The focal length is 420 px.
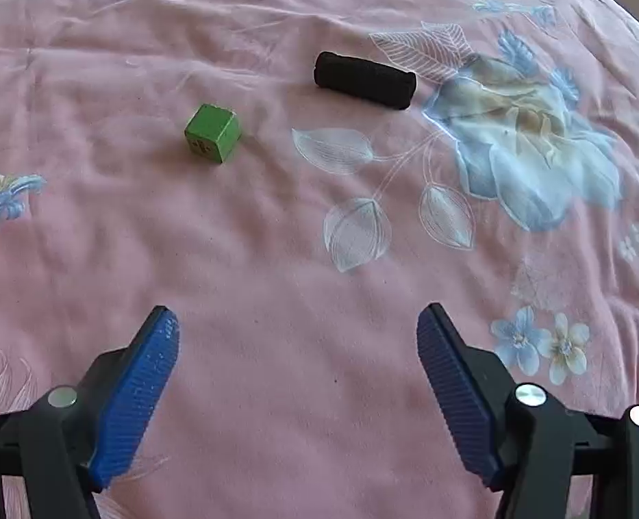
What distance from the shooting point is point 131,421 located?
82mm

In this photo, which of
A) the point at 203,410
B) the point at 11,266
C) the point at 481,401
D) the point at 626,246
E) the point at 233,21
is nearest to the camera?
the point at 481,401

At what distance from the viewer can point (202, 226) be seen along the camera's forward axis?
0.913 ft

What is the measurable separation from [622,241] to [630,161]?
4.32 inches

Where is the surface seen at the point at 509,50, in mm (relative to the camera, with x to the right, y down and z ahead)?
(207, -217, 375)

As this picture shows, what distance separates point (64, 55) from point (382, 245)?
0.384m

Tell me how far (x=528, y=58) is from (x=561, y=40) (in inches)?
3.83

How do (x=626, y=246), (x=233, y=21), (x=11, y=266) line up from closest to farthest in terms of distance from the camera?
(x=11, y=266), (x=626, y=246), (x=233, y=21)

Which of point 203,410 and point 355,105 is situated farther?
point 355,105

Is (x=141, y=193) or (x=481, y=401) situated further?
(x=141, y=193)

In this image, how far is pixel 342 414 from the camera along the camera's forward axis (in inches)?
8.93

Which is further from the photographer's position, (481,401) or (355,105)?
(355,105)

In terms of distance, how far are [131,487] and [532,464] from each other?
0.716 feet

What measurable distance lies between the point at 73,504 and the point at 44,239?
271 millimetres

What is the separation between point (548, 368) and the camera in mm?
241

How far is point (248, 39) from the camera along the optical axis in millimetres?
362

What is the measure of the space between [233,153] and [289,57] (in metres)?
0.124

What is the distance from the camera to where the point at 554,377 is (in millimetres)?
239

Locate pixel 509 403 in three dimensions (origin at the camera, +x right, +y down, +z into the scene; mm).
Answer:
(39, 31, 77)

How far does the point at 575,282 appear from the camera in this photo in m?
0.266

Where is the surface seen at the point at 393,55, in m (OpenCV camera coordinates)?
(0.071, -0.188, 0.355)

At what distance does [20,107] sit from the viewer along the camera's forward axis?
12.34 inches

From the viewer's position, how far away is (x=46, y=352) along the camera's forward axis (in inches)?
8.95
